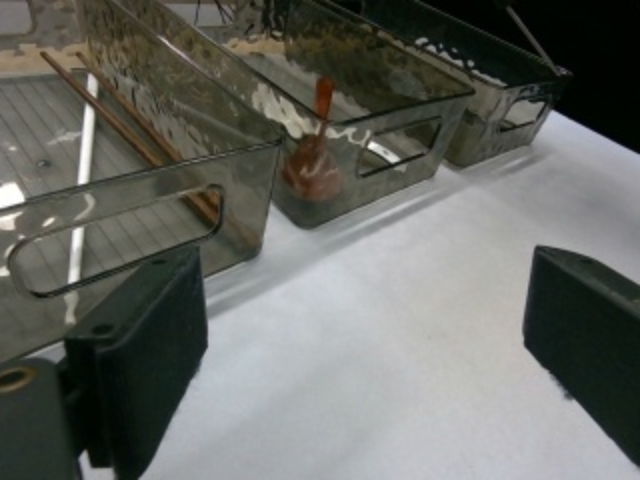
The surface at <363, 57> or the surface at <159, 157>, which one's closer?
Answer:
surface at <159, 157>
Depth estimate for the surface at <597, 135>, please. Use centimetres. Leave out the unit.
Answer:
52.8
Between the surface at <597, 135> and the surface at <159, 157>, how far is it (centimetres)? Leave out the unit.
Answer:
51.6
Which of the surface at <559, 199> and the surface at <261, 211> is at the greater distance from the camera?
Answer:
surface at <559, 199>
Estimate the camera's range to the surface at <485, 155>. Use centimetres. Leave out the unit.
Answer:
39.0
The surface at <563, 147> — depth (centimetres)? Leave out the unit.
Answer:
47.1
